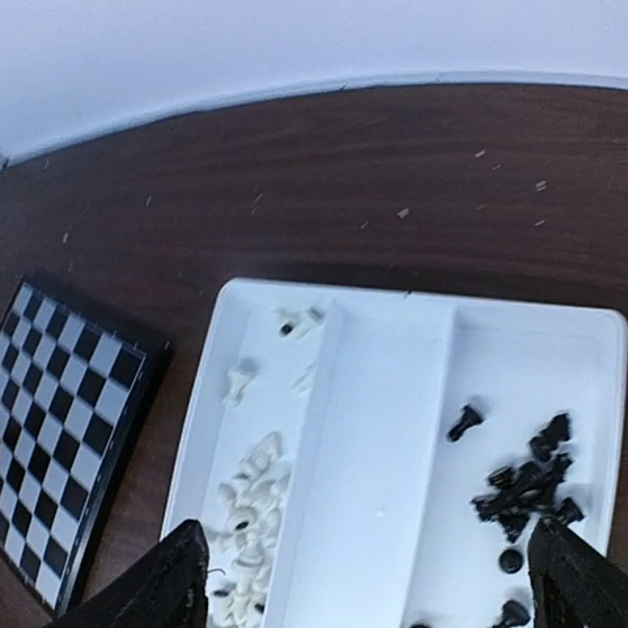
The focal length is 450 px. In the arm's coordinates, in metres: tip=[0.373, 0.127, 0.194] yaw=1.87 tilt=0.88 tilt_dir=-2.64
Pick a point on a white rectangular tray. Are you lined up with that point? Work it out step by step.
White rectangular tray: at (386, 546)
Spot straight below the gripper: (441, 519)
Gap right in the image ~ -0.035 m
Gap up in the image ~ -0.016 m
Image right, in the arm's axes = (cos(yaw), sin(yaw)) = (cos(1.87), sin(1.87)) = (-0.295, 0.956)
Image up, in the arm's axes = (-sin(yaw), cos(yaw)) = (-0.956, -0.295)
Move = gap right * image right + gap up * image up = -0.035 * (-0.295, 0.956) + (-0.016) * (-0.956, -0.295) = (0.026, -0.029) m
Target = tip + move = (0.373, 0.127) + (0.026, -0.029) = (0.399, 0.098) m
Distance to move = sqrt(0.026**2 + (-0.029)**2) = 0.039 m
Lined up (within 0.02 m)? 0.039 >= 0.02, so no
